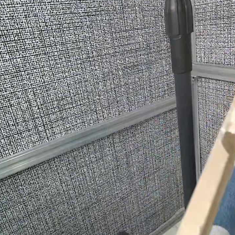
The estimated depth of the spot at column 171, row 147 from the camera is 73.4 centimeters.
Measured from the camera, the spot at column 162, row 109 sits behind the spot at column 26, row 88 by 16.0 centimeters.
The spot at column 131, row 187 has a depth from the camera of 69.3 centimeters.
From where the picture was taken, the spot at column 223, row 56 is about 55.5 centimeters away.
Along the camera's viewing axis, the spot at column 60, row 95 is 53.1 centimeters out.
